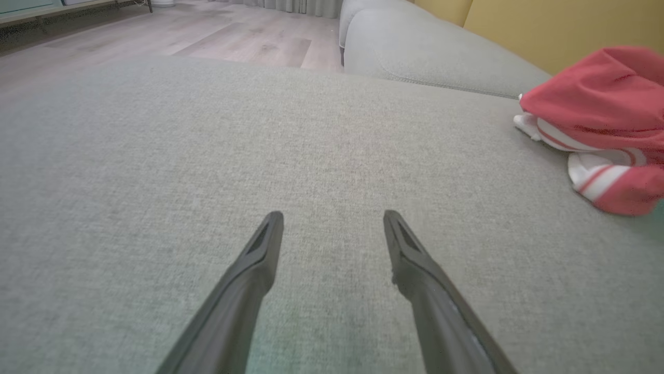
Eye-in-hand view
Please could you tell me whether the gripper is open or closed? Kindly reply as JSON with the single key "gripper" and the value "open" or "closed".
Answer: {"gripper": "open"}
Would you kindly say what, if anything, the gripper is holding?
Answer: The gripper isn't holding anything.
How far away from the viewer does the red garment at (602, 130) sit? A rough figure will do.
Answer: Approx. 7 inches.
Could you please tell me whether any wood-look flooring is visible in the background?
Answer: Yes, there is.
